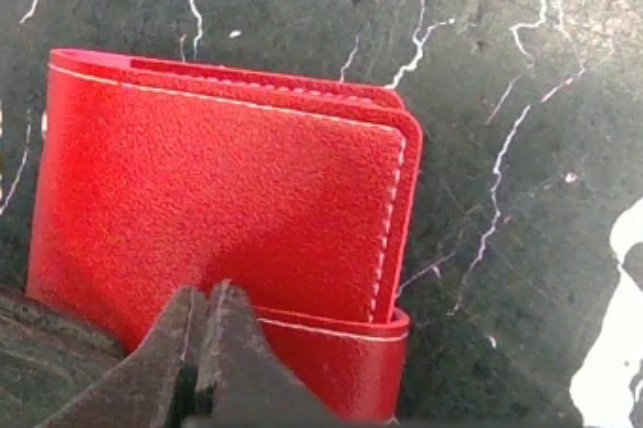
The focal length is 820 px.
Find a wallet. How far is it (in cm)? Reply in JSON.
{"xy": [223, 174], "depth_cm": 15.0}
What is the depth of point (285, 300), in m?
0.154
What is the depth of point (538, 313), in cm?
15.1
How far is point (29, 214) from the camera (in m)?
0.187
